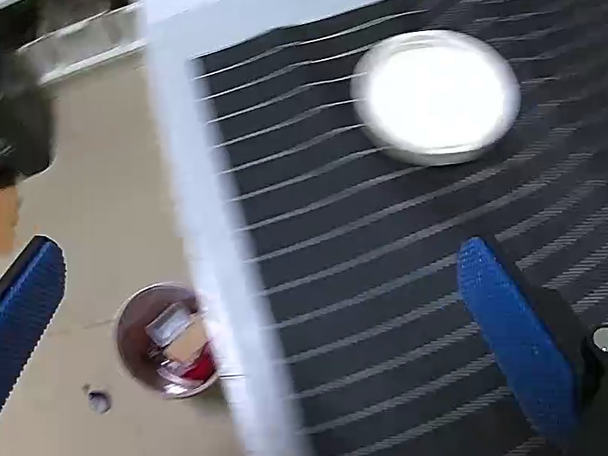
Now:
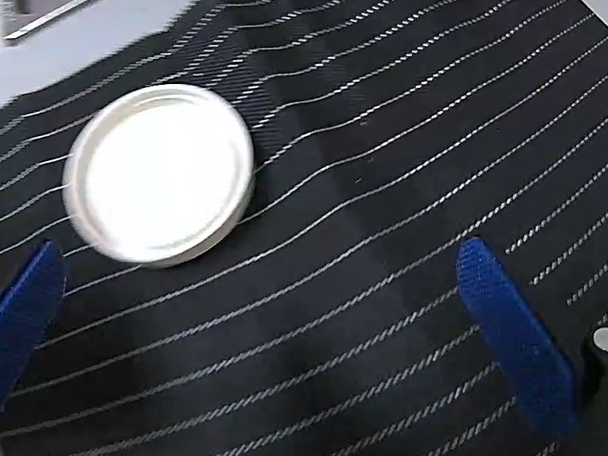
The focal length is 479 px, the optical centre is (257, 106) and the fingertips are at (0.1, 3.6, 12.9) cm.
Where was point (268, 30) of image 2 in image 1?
[493, 6]
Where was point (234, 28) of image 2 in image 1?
[466, 1]
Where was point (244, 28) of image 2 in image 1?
[474, 2]
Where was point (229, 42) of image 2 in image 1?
[470, 9]
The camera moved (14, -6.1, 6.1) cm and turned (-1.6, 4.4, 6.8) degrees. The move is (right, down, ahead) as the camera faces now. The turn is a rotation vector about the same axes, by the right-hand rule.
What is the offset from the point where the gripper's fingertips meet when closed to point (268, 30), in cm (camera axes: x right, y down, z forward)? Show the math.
Same point in image 1: (493, 6)
Lens distortion: too large to triangulate
Depth by eye ≈ 28.4 cm
Right of the camera = (x − centre x) × depth ÷ focal length = (268 − 257) × 28.4 ÷ 479 = 0.7 cm
Down from the camera = (y − centre y) × depth ÷ focal length = (30 − 106) × 28.4 ÷ 479 = -4.5 cm
From the fingertips = (right, down, depth) − fingertips = (0.7, -4.5, 28.4) − (0.1, 3.6, 12.9) = (0.6, -8.1, 15.5) cm
Would closing now pinch that exact spot? no
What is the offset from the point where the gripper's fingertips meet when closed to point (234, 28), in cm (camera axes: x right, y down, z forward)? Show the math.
Same point in image 1: (466, 1)
Lens distortion: too large to triangulate
Depth by eye ≈ 27.8 cm
Right of the camera = (x − centre x) × depth ÷ focal length = (234 − 257) × 27.8 ÷ 479 = -1.3 cm
Down from the camera = (y − centre y) × depth ÷ focal length = (28 − 106) × 27.8 ÷ 479 = -4.5 cm
From the fingertips = (right, down, depth) − fingertips = (-1.3, -4.5, 27.8) − (0.1, 3.6, 12.9) = (-1.4, -8.1, 14.9) cm
Would closing now pinch that exact spot? no
